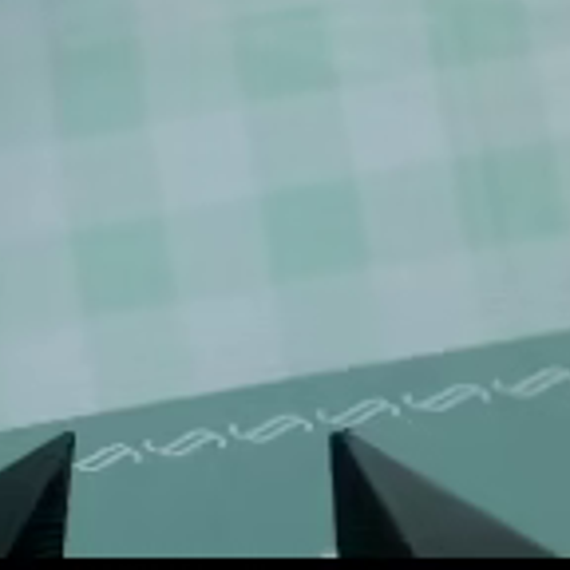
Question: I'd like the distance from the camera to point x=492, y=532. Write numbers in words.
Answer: One hundred forty-six millimetres

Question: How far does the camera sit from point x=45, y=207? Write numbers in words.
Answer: Three hundred eighty-four millimetres

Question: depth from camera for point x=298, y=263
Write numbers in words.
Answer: Three hundred eighty-five millimetres

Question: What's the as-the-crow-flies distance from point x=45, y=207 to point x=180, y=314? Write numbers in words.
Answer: Seventy-five millimetres

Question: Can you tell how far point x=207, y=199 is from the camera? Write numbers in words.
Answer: Three hundred eighty-five millimetres

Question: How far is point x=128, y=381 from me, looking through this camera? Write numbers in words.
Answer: Three hundred seventy-seven millimetres

